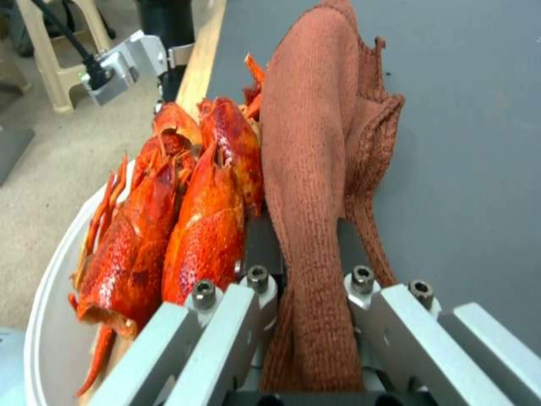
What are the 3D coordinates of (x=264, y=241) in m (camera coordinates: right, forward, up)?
(-0.004, 0.106, -0.011)

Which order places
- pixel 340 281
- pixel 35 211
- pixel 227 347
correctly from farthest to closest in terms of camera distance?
1. pixel 35 211
2. pixel 340 281
3. pixel 227 347

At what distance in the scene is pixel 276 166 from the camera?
11.7 cm

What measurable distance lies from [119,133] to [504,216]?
4.907 ft

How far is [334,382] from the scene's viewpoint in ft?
0.263

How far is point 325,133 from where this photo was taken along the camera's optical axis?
11.2 centimetres

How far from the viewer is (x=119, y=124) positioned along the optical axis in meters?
1.370

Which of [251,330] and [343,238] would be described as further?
[343,238]

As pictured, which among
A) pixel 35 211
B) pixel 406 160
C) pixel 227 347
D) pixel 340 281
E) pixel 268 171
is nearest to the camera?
pixel 227 347

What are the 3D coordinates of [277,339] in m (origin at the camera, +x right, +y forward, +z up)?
(0.001, 0.090, -0.034)

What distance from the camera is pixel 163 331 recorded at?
7.1cm

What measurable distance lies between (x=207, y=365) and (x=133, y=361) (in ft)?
0.062

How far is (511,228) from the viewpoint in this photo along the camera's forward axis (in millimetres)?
166

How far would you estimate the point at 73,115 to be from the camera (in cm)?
138.6

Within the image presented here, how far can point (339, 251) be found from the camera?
10.3 cm

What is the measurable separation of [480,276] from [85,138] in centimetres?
155.4

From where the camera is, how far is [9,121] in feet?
4.414

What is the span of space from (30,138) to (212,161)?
1.607 m

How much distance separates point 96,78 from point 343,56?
22.7 centimetres

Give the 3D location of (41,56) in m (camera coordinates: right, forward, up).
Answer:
(-1.111, 1.293, 0.525)

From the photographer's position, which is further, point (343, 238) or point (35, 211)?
point (35, 211)

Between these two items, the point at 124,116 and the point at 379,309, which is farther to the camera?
the point at 124,116

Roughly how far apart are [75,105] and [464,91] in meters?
1.736
